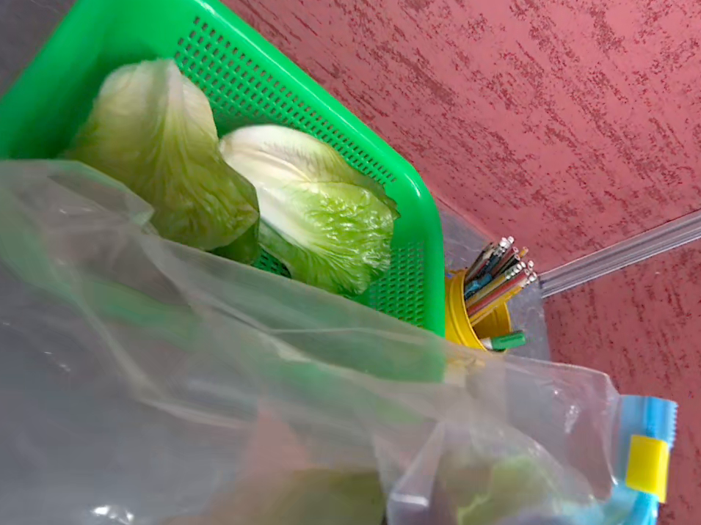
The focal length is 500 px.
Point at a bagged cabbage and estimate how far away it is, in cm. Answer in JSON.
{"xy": [146, 138], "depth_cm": 32.6}
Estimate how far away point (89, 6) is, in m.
0.322
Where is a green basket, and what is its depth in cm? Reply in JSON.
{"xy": [141, 13], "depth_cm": 38.2}
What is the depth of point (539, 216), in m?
0.861
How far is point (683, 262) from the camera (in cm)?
87.7
